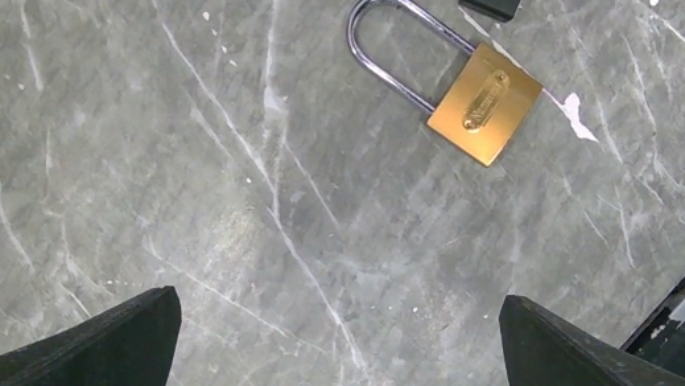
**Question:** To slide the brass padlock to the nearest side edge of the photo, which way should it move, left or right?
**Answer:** right

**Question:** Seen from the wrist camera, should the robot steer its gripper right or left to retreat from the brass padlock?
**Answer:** left

